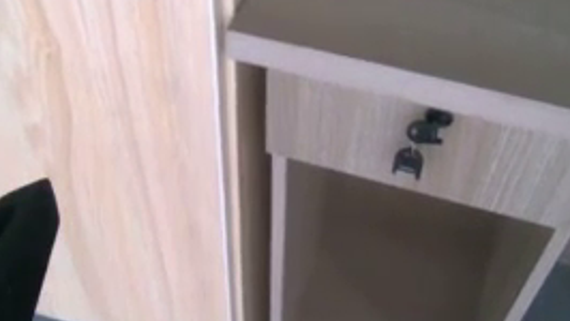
> Taking the spot at pixel (x=521, y=80) as the closer one, how much farther is the spot at pixel (x=35, y=127)? A rough figure will do. Reply in plain English.
With the spot at pixel (x=521, y=80) set to zero depth, the spot at pixel (x=35, y=127) sits at 0.20 metres.
> Taking the spot at pixel (x=341, y=150) as the closer one, how much farther is the spot at pixel (x=131, y=247)? A rough figure will do. Reply in plain English.
With the spot at pixel (x=341, y=150) set to zero depth, the spot at pixel (x=131, y=247) sits at 0.21 metres.
> Can you tell how far the spot at pixel (x=138, y=63) is from the camera? A rough figure will do. Reply in plain English.
The z-distance from the camera to the spot at pixel (x=138, y=63) is 0.61 metres.
> camera to the spot at pixel (x=288, y=35) distance pls
A rough figure will do. Reply in plain English.
The photo places the spot at pixel (x=288, y=35) at a depth of 0.54 metres.
> Let me know the depth of the spot at pixel (x=99, y=18). A rough figure will do. Reply in plain English.
The camera is separated from the spot at pixel (x=99, y=18) by 0.58 metres.
> What's the 3D distance the spot at pixel (x=35, y=127) to the spot at pixel (x=131, y=247)? A rough figure will do. Reply in plain English.
A string stretched from the spot at pixel (x=35, y=127) to the spot at pixel (x=131, y=247) would measure 0.19 metres.
> How far apart are the spot at pixel (x=521, y=80) and the spot at pixel (x=288, y=35) in real space, point to point? A rough figure will do. Reply in plain English.
The Euclidean distance from the spot at pixel (x=521, y=80) to the spot at pixel (x=288, y=35) measures 0.18 metres.
